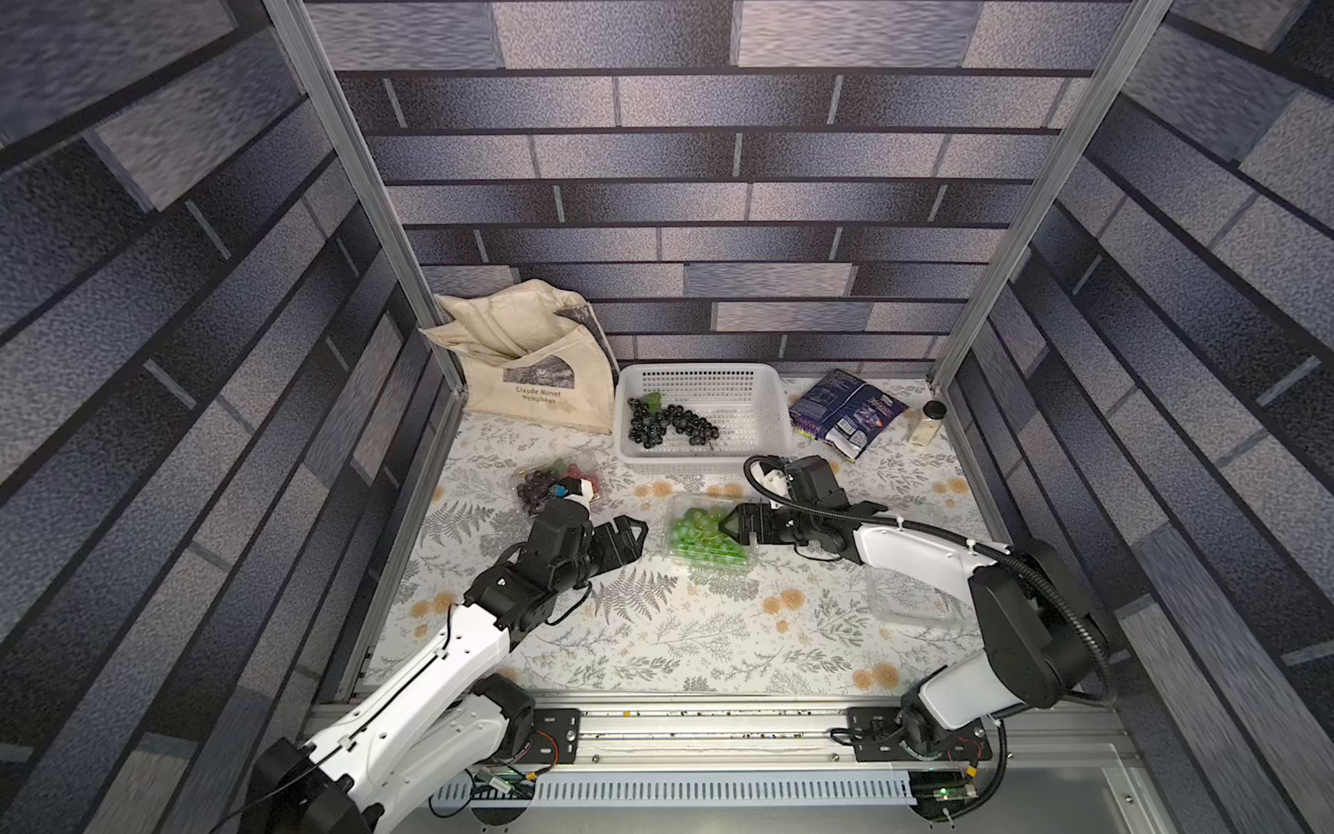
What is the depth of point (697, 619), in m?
0.87
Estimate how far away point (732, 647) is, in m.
0.84
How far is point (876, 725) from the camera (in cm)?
75.8
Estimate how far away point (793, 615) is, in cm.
87.6
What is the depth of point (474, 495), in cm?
103.2
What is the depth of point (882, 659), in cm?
83.0
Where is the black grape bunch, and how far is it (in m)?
(649, 418), 1.047 m
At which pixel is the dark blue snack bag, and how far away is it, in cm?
(853, 415), 110.6 cm
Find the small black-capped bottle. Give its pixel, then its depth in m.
(932, 413), 1.043 m
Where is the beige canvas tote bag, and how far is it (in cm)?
(554, 368), 108.3 cm
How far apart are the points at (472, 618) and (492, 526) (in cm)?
47.1
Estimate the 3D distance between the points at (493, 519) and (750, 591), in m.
0.51
